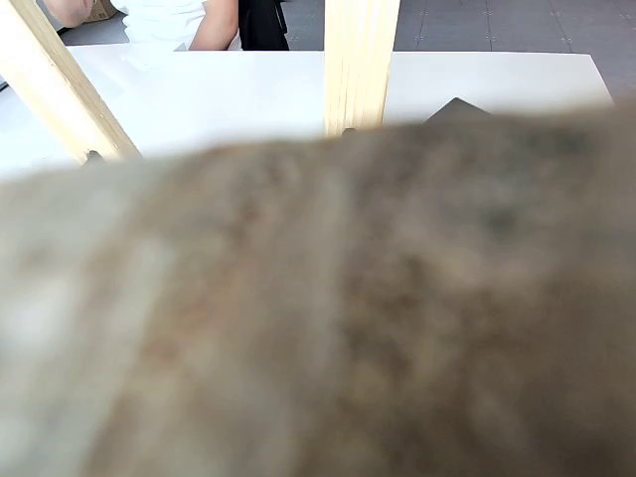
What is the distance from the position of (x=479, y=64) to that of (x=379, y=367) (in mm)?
524

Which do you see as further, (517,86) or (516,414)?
(517,86)

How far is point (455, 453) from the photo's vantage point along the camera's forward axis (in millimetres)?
82

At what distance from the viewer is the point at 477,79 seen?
430mm

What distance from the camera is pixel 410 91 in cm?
42.9

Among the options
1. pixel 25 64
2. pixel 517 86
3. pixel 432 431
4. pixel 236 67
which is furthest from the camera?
pixel 236 67

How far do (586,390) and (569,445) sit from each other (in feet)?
0.057

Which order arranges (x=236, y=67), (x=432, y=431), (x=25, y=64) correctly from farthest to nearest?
(x=236, y=67)
(x=25, y=64)
(x=432, y=431)

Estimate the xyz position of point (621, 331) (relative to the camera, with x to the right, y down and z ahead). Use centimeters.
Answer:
(9.5, 2.4, 9.7)

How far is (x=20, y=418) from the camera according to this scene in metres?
0.098

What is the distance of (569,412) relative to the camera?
8.5cm

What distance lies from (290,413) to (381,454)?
27mm

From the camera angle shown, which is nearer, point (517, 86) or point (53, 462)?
point (53, 462)

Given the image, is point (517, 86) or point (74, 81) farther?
point (517, 86)

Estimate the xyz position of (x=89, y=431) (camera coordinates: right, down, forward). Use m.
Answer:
(-0.074, 0.054, 0.094)

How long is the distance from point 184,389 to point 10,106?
695 millimetres

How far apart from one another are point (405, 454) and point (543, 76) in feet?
1.769

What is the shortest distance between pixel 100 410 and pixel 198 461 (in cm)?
3.9

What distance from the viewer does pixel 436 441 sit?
0.084 meters

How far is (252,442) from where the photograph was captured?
0.085 metres

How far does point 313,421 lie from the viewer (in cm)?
8.7

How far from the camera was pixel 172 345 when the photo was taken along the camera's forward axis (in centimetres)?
10.4

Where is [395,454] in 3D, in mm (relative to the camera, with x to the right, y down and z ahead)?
(18, 53, 82)
